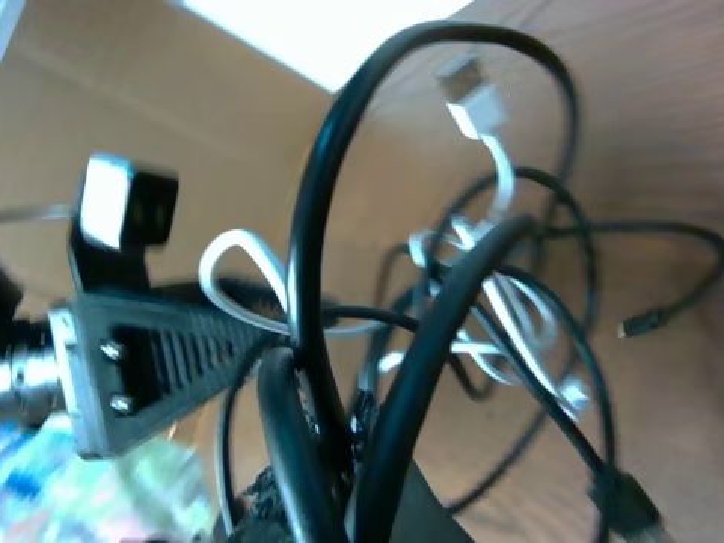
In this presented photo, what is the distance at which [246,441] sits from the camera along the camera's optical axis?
0.74 metres

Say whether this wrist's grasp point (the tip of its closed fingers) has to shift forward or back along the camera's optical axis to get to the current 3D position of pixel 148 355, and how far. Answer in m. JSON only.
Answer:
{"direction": "forward", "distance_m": 0.090}

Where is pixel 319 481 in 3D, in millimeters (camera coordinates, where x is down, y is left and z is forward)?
(29, 6, 68)

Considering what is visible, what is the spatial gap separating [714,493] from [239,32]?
100.0 centimetres

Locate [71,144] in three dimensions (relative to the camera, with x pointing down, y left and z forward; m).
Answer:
(-0.231, 0.525, 0.843)

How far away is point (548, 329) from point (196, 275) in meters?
0.79

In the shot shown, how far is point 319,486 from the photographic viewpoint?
67 mm

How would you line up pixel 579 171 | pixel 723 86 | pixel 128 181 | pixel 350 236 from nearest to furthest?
pixel 128 181 < pixel 723 86 < pixel 579 171 < pixel 350 236

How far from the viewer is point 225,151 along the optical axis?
96.7cm

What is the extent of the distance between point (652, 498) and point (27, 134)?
98.4 cm

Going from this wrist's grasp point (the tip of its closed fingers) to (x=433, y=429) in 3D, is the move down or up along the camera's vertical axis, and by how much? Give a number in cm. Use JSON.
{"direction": "down", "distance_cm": 9.2}

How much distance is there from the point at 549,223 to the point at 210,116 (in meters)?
0.77

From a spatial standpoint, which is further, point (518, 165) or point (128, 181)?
point (518, 165)

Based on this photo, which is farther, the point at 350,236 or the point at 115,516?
the point at 115,516

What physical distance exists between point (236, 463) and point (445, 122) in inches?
22.63

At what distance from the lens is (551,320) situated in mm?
332

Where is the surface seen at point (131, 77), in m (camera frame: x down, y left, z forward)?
(-0.361, 0.428, 0.876)

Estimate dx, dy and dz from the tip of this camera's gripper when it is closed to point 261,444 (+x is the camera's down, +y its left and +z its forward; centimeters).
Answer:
(20.8, 13.4, 58.4)

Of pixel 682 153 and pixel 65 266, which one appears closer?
pixel 682 153

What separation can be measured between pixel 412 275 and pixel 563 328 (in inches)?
8.11

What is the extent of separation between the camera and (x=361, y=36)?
0.82 meters

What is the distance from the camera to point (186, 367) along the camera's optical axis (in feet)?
0.62

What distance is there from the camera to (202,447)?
0.93 m

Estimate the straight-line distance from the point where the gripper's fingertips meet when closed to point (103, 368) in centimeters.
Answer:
12.3

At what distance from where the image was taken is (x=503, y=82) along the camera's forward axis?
0.51m

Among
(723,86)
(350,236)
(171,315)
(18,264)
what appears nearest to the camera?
(171,315)

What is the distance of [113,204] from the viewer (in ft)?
0.72
